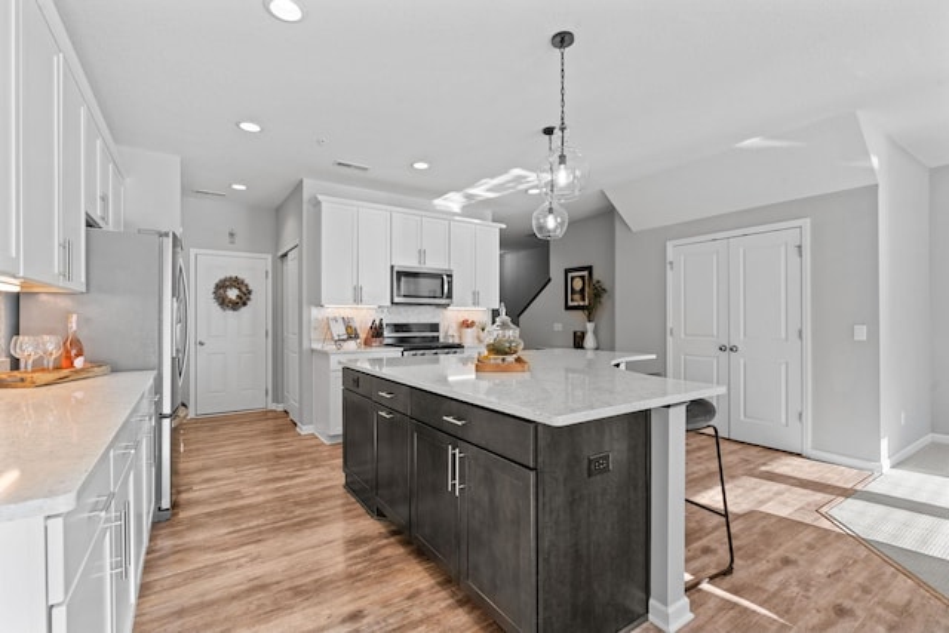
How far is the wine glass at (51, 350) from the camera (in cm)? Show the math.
Endpoints: (51, 334), (51, 369)
Physical size ≈ 16.8 cm
Apparent size = 369 − 334 = 35 px
Focal length ≈ 450 px
Depth = focal length × physical size ÷ apparent size = 450 × 16.8 ÷ 35 = 216.0 cm
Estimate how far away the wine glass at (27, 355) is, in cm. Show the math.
Endpoints: (25, 335), (25, 370)
Physical size ≈ 16.4 cm
Apparent size = 370 − 335 = 35 px
Depth = focal length × physical size ÷ apparent size = 450 × 16.4 ÷ 35 = 210.9 cm
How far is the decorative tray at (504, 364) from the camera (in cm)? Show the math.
Endpoints: (475, 365), (528, 364)
Physical size ≈ 29.4 cm
Apparent size = √((528 − 475)² + (365 − 364)²) = 53 px
Depth = focal length × physical size ÷ apparent size = 450 × 29.4 ÷ 53 = 249.6 cm
